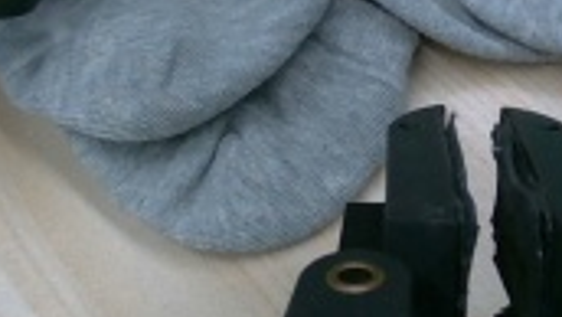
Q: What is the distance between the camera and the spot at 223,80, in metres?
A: It's about 0.153 metres away.
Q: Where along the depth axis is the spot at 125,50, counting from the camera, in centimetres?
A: 16.1 centimetres or so.
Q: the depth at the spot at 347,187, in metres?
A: Its depth is about 0.149 metres.
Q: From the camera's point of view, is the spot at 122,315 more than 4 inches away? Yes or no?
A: Yes
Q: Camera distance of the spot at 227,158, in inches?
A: The spot at 227,158 sits about 6.2 inches away.
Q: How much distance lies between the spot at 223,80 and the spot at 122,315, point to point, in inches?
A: Around 2.0 inches, point to point.
